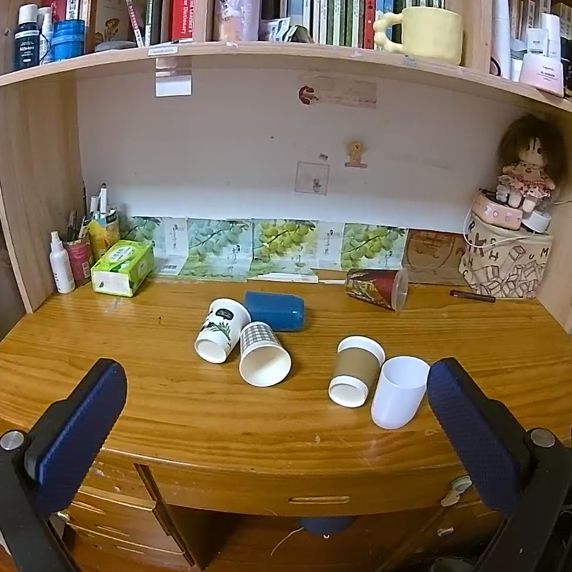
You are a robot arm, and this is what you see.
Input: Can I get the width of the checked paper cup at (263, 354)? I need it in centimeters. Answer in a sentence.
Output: The checked paper cup at (263, 354) is roughly 7 cm across.
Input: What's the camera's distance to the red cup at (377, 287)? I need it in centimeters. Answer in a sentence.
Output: The distance between the lens and the red cup at (377, 287) is 65 cm.
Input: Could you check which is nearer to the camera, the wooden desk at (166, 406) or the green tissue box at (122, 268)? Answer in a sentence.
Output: Comparing how far the wooden desk at (166, 406) and the green tissue box at (122, 268) are from the camera, the nearer is the wooden desk.
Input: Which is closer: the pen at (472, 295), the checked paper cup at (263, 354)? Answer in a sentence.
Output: The nearer to the camera, of the pen at (472, 295) and the checked paper cup at (263, 354), is the checked paper cup.
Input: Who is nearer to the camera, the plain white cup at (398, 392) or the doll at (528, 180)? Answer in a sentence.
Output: Of the two, the plain white cup at (398, 392) and the doll at (528, 180), the one nearest the camera is the plain white cup.
